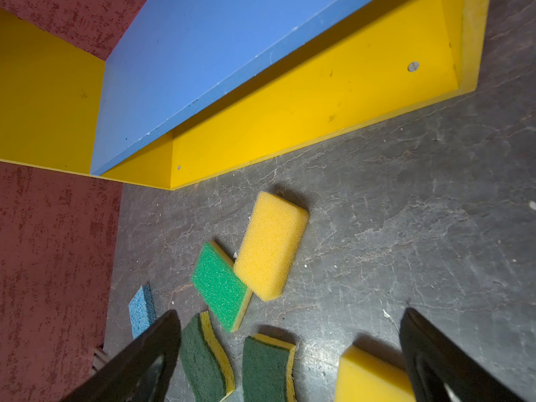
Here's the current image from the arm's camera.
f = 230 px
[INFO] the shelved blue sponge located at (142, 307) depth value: 467 mm
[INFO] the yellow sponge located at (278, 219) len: 113 mm
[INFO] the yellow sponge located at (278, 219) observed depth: 273 mm
